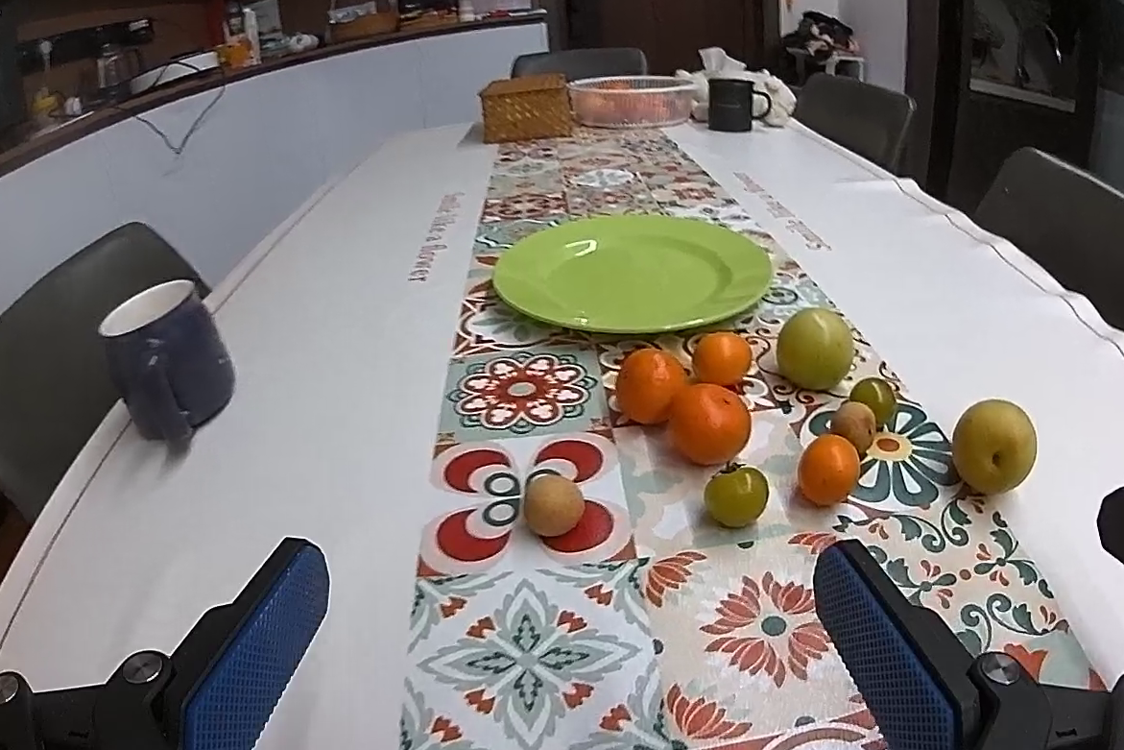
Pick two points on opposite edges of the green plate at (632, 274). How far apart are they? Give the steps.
Physical size ~ 21.7 cm
Edge pixels: (492, 274), (774, 274)
Size in the image = 774 - 492 = 282 px
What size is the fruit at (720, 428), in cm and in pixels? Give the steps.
Physical size ~ 4.2 cm
Edge pixels: (668, 416), (749, 435)
Size in the image = sqrt((749 - 668)**2 + (435 - 416)**2) = 83 px
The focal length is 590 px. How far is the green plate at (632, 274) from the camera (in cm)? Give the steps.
Depth = focal length * physical size / size in the image = 590 * 21.7 / 282 = 45.4 cm
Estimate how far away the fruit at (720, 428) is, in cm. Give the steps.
Depth = focal length * physical size / size in the image = 590 * 4.2 / 83 = 29.9 cm
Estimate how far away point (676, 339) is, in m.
0.393
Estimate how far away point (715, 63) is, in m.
1.062
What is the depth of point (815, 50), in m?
1.839
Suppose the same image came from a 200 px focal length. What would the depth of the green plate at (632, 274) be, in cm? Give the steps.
Depth = focal length * physical size / size in the image = 200 * 21.7 / 282 = 15.4 cm
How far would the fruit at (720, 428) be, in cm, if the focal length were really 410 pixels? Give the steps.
Depth = focal length * physical size / size in the image = 410 * 4.2 / 83 = 20.7 cm
